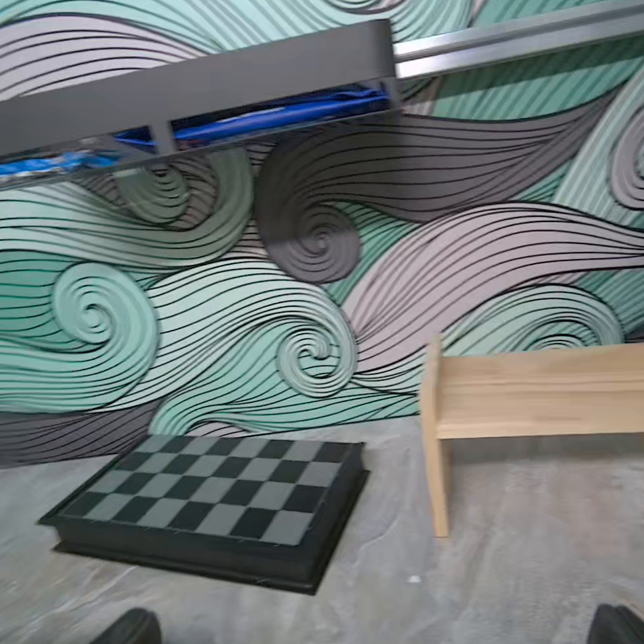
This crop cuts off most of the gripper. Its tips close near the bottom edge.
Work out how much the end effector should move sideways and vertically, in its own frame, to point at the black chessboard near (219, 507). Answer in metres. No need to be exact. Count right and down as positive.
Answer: [-0.15, 0.21]
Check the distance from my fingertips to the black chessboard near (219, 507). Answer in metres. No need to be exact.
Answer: 0.37
